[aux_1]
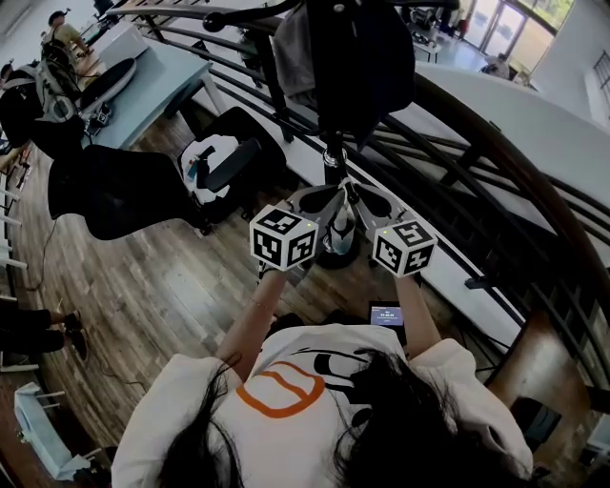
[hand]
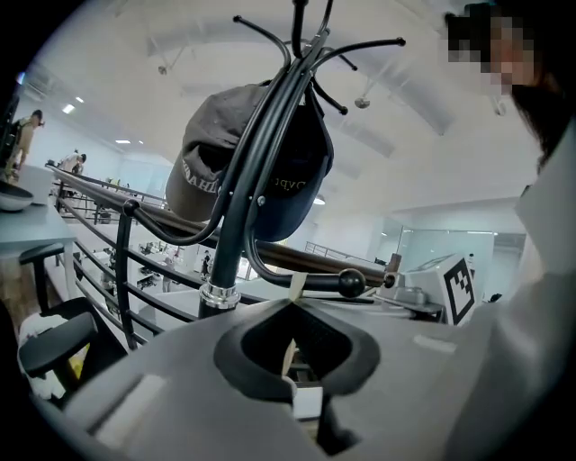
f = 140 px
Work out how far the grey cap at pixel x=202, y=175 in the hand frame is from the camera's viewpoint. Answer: Close to 141 mm.
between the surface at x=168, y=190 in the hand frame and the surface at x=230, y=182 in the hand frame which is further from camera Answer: The surface at x=168, y=190 in the hand frame is farther.
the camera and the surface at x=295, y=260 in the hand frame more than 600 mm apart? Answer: no
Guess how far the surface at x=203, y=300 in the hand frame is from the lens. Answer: 135 mm or so.
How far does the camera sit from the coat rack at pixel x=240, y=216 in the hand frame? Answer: It's 139 mm away.
